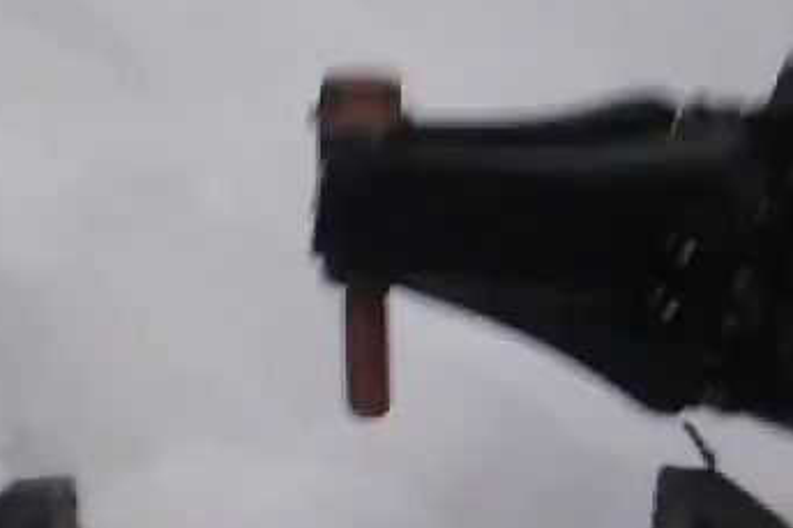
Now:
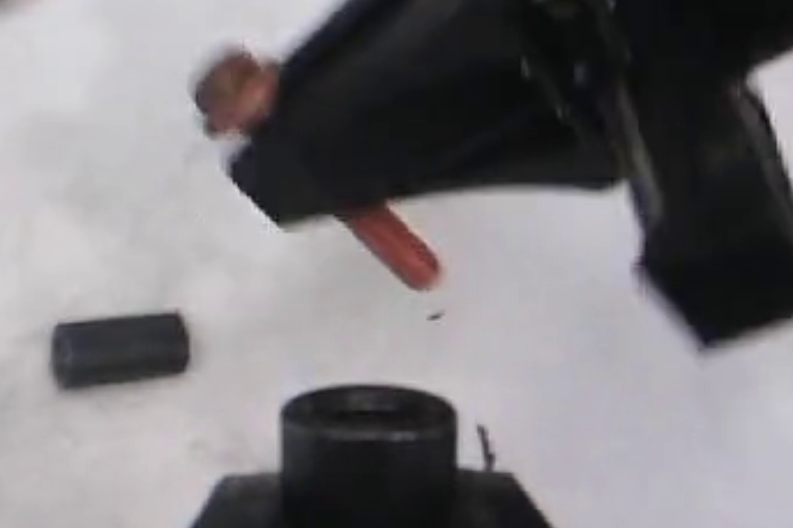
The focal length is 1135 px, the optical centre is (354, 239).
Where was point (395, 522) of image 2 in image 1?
moved
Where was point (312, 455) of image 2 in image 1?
moved
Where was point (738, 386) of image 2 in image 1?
out of view
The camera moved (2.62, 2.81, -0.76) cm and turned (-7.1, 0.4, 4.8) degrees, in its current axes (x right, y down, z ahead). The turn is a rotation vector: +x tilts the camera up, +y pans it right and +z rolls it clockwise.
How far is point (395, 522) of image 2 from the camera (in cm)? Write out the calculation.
Match in image 1: it moved, so can't triangulate
Depth by eye ≈ 10.3 cm
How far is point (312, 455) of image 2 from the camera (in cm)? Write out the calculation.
Match in image 1: it moved, so can't triangulate
Depth by eye ≈ 10.4 cm
